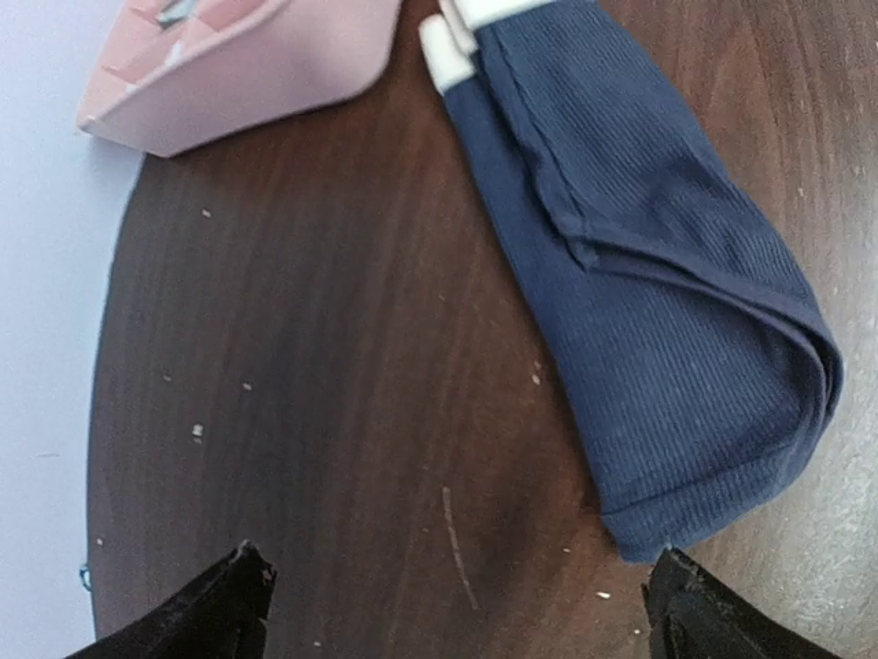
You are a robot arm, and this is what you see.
### how much further does the gripper need to advance to be level with the pink tray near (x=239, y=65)
Report lengths in inches. Reply in plain English.
The pink tray: 5.9in.

### What forward distance along the tool axis separates the fingertips from the cloth near (x=681, y=323), in inches? Reply in plain English.
Estimated 2.8in.

### Tell me whether the pink tray is left or right of the end effector. Reply in plain English.
Looks like left.

